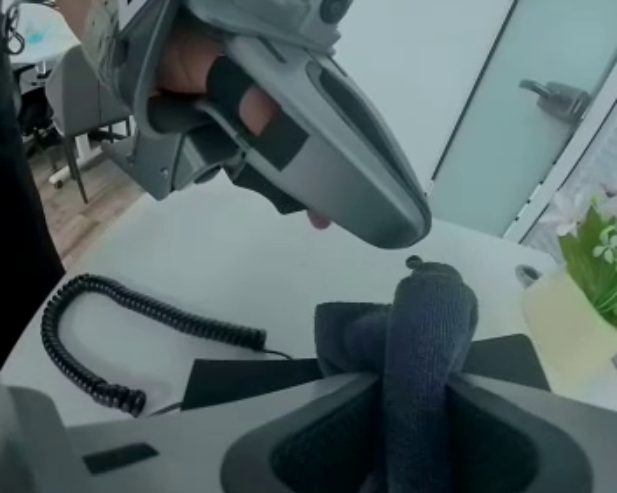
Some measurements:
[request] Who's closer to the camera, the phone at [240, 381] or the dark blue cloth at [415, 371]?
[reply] the dark blue cloth
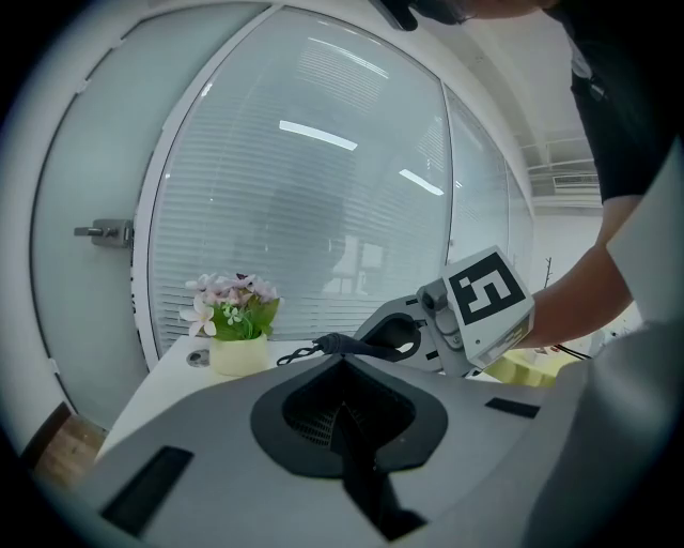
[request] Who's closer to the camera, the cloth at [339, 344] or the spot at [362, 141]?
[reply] the cloth at [339, 344]
